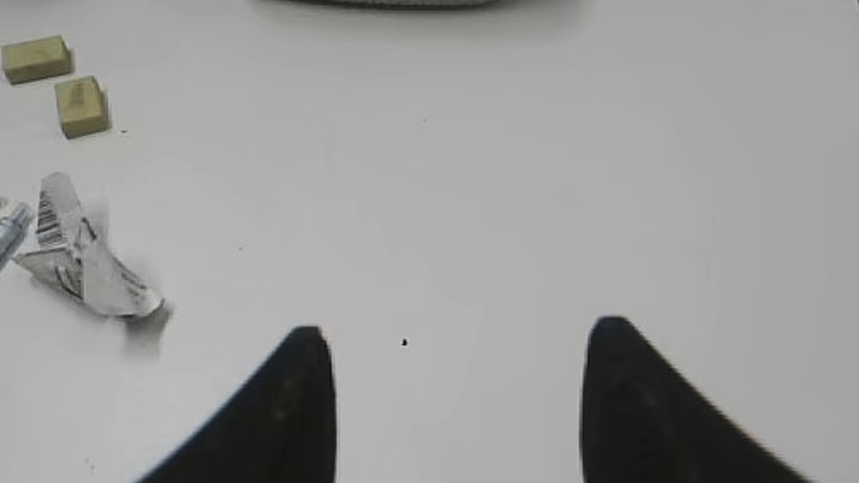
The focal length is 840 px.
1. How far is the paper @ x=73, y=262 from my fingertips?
0.31m from the fingertips.
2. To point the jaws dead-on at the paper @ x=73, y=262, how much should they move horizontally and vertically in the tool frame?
You'd move 0.17m to the left and 0.10m down.
